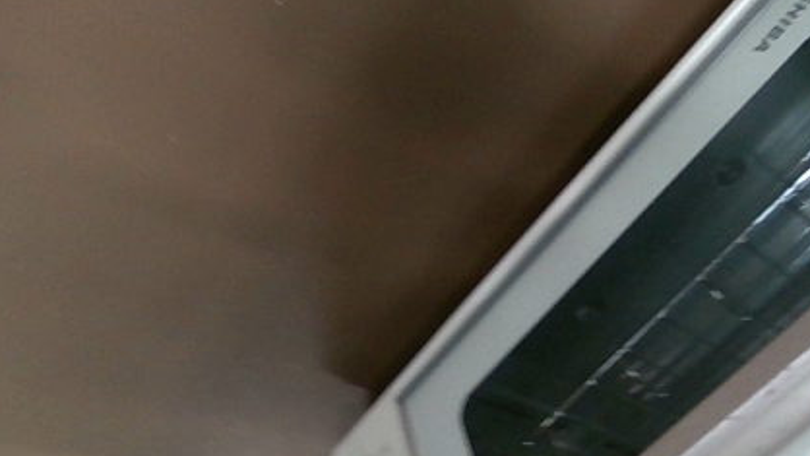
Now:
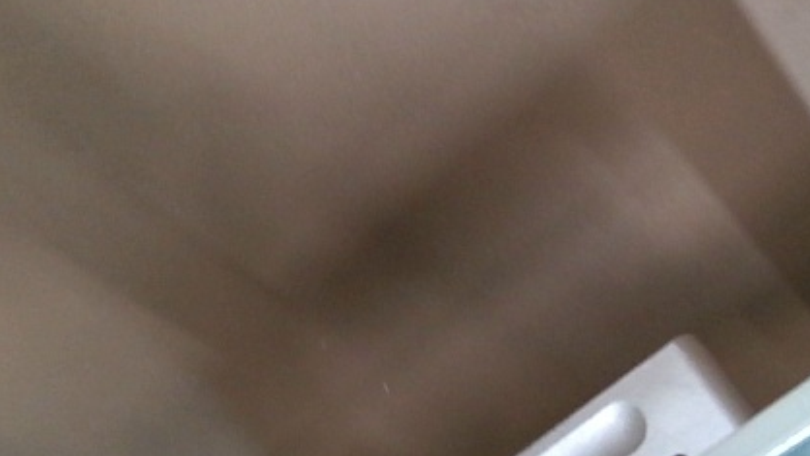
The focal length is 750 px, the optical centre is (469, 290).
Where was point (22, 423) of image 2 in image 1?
[3, 69]
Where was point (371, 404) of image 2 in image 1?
[267, 16]
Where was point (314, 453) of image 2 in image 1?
[236, 69]
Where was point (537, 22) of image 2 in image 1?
out of view
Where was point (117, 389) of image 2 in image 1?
[65, 26]
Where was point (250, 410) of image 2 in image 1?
[174, 34]
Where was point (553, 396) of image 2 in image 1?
out of view
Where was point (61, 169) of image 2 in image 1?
out of view
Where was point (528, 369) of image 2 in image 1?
out of view
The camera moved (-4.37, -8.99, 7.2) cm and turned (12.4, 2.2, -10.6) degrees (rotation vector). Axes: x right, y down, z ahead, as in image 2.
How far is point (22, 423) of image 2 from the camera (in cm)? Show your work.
In image 1: (3, 69)
Lens distortion: small
Without the rotation = (3, 69) rotated by (-12.4, -2.2, 10.6) degrees = (20, 152)
Disparity in y = 152 - 423 = -271 px
Pixels from centre = 152 - 290 = -138 px
Depth = (focal length × move down - pixels from centre × move ahead) / disparity = (750 × (-8.99) - (-138) × 7.2) / (-271) = (-6742.5 - (-993.6)) / (-271) = -5748.9 / (-271) = 21.2 cm
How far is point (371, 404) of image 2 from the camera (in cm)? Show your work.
In image 1: (267, 16)
Lens distortion: small
Without the rotation = (267, 16) rotated by (-12.4, -2.2, 10.6) degrees = (285, 154)
Disparity in y = 154 - 404 = -250 px
Pixels from centre = 154 - 290 = -136 px
Depth = (focal length × move down - pixels from centre × move ahead) / disparity = (750 × (-8.99) - (-136) × 7.2) / (-250) = (-6742.5 - (-979.2)) / (-250) = -5763.3 / (-250) = 23.1 cm
